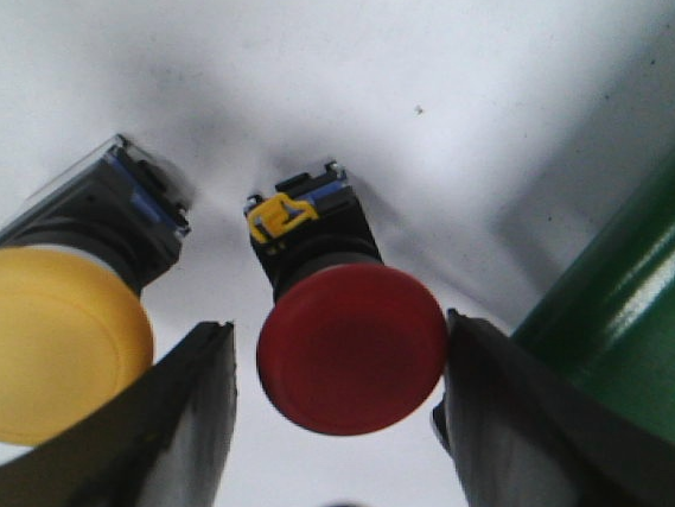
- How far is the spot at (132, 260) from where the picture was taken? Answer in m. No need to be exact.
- Looks like 0.13 meters.
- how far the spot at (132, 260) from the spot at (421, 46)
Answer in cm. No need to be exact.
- I'd say 10 centimeters.
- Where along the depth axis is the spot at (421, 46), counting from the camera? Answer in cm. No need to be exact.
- Looks like 17 centimeters.
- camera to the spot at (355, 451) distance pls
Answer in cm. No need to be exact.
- Approximately 22 centimeters.
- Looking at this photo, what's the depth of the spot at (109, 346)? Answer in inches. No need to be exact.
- The depth is 4 inches.
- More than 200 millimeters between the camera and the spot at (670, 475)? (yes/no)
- No.
